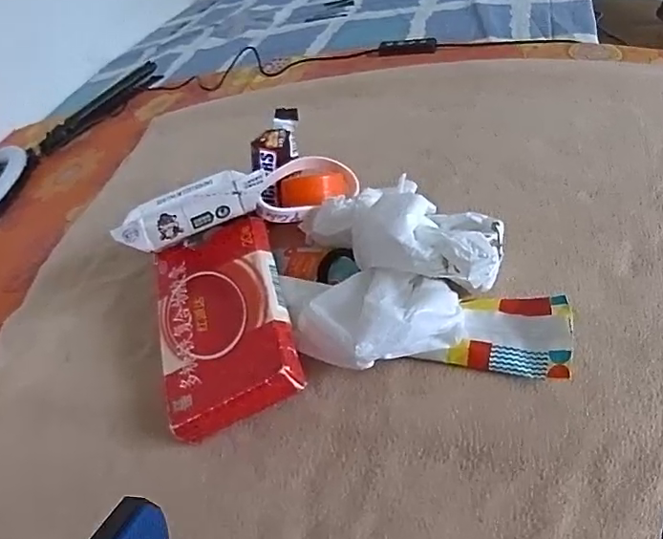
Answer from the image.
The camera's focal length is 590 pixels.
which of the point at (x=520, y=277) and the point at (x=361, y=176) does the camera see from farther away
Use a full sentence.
Checking the point at (x=520, y=277) against the point at (x=361, y=176), the farther from the camera turns out to be the point at (x=361, y=176).
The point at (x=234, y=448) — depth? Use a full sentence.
In camera coordinates, the point at (x=234, y=448) has a depth of 30.2 cm.
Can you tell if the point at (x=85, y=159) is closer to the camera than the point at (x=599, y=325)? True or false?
false
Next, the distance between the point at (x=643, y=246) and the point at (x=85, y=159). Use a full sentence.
Between the point at (x=643, y=246) and the point at (x=85, y=159), the distance is 64.4 cm.
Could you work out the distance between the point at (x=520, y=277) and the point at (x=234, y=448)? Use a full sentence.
The point at (x=520, y=277) and the point at (x=234, y=448) sit about 19.1 cm from each other.
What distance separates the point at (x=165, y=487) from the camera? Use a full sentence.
The z-distance from the camera to the point at (x=165, y=487) is 29.5 cm.
